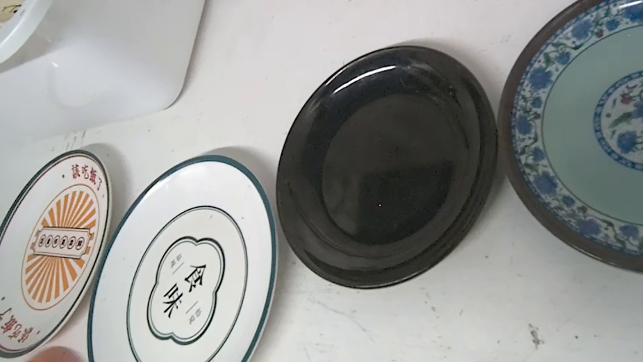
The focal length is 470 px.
Prompt: Imagine wiping the image blank with a sideways stroke beginning at the left border. Does the teal-rimmed white plate @ (183, 285) vanish ahead of the centre point?
Response: Yes

Prompt: If the image centre were the origin and the x-axis pointed left, would the teal-rimmed white plate @ (183, 285)'s x value be positive or negative?
Response: Positive

